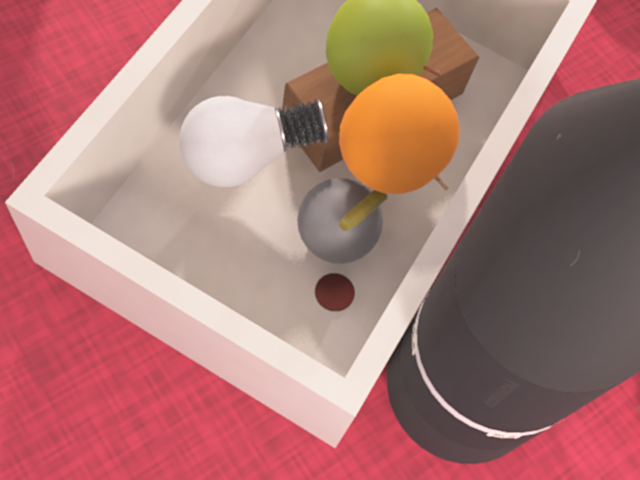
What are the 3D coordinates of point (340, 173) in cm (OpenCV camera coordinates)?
(1.3, -4.1, 53.7)

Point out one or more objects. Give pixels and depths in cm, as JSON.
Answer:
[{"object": "plug", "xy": [362, 210], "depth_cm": 46.5}, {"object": "bulb", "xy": [244, 137], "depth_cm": 46.2}]

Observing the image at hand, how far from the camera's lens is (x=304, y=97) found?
1.664ft

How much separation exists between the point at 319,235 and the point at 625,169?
0.814ft

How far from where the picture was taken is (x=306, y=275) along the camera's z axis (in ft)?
1.66

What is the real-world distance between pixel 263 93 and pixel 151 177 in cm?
9.2

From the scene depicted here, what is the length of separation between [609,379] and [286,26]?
1.145 ft

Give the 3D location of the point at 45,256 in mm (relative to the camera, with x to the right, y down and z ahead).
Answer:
(-149, 9, 471)

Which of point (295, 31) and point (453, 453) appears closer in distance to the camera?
point (453, 453)

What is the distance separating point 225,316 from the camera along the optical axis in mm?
415

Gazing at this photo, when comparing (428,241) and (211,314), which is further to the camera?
(428,241)

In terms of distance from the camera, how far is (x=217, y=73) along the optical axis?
55.8cm

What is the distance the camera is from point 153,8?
57.7cm

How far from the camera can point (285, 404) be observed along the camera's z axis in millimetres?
452

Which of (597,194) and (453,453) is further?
(453,453)

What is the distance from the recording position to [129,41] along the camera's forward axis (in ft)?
1.85

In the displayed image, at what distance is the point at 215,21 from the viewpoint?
0.51 meters

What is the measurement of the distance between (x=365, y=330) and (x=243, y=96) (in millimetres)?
171
